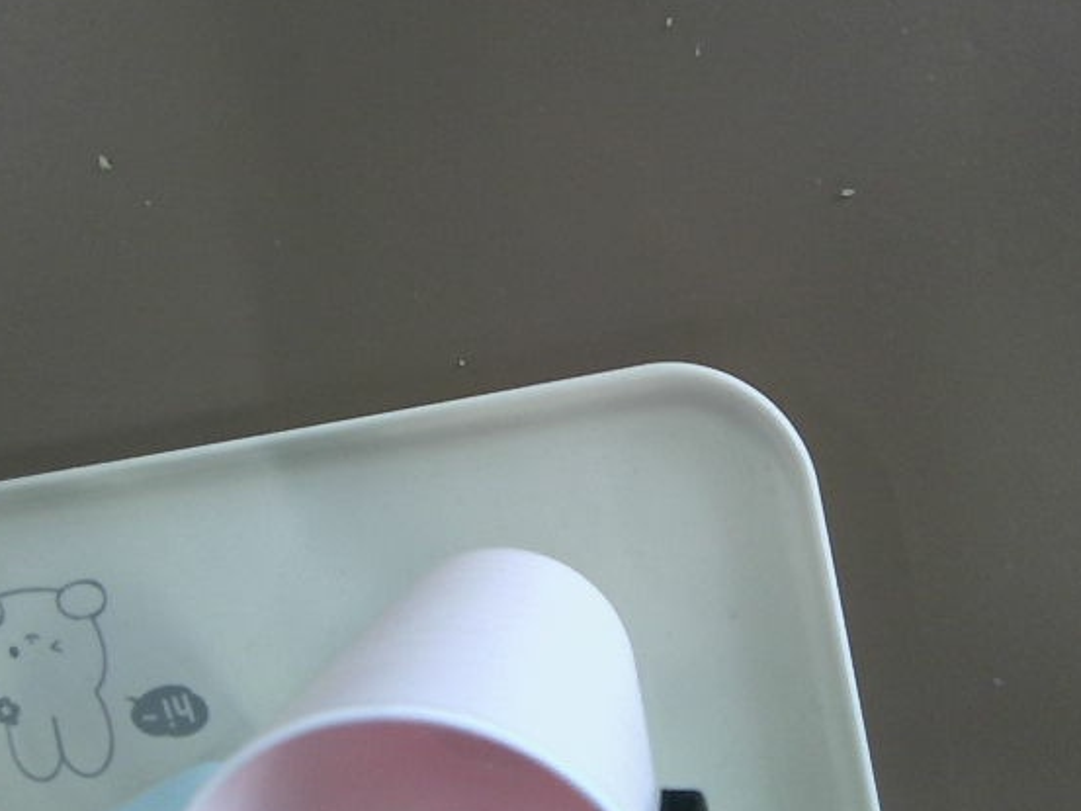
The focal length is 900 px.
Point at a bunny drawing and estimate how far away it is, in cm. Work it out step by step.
Position in the image: (34, 682)
Opposite edges: (30, 588), (56, 776)
Span in the image = √((56 - 30)² + (776 - 588)²) = 190 px
Physical span ≈ 6.2 cm
Distance from the camera = focal length · physical span / span in the image = 900 · 6.2 / 190 = 29.4 cm
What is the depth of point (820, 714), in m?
0.226
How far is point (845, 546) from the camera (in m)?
0.223
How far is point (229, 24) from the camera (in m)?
0.258
